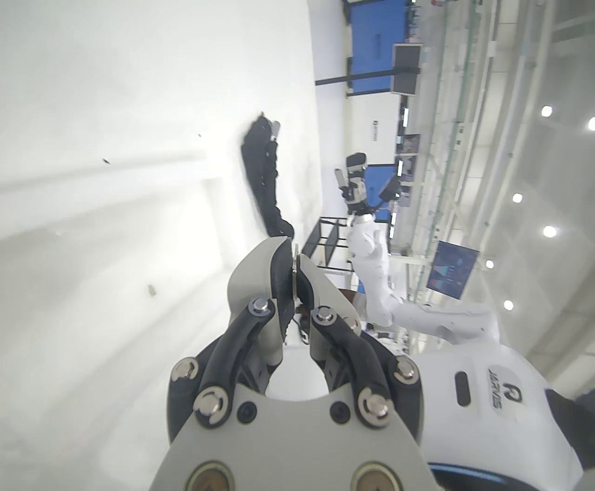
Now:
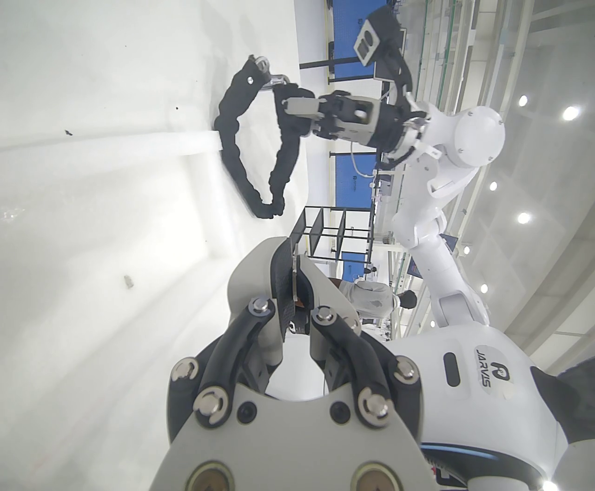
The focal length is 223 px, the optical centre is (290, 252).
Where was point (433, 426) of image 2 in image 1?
[441, 446]
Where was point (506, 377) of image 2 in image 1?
[519, 399]
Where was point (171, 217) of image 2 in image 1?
[191, 233]
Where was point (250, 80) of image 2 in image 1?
moved
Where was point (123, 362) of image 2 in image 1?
[143, 363]
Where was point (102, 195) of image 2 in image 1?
[132, 214]
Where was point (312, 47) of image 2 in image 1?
[329, 63]
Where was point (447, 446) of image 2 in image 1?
[455, 467]
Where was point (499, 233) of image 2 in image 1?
[523, 247]
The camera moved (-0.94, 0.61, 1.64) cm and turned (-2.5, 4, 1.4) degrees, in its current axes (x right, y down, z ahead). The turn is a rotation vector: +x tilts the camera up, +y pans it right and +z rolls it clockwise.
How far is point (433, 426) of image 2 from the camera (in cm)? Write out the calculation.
Same point in image 1: (441, 446)
Lens distortion: too large to triangulate
Estimated depth ~ 37.2 cm
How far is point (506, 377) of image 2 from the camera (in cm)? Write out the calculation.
Same point in image 1: (519, 399)
Lens distortion: too large to triangulate
Estimated depth ~ 35.6 cm
